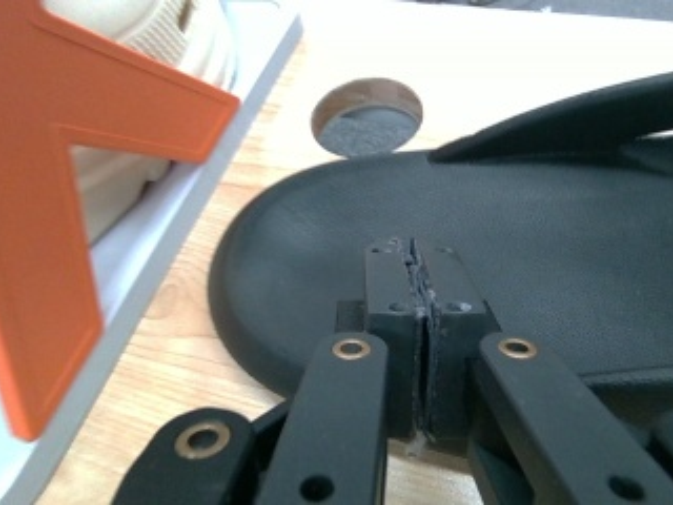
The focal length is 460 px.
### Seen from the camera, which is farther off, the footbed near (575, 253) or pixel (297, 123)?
It's pixel (297, 123).

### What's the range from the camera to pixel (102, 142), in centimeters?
Depth: 14.0 cm.

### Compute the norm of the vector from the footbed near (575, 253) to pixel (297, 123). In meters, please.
I'd say 0.129 m.

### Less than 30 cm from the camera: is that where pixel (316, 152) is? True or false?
true

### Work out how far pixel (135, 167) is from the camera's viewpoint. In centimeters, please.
It's roughly 17.7 cm from the lens.

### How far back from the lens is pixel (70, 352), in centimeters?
Approximately 14.3 cm.

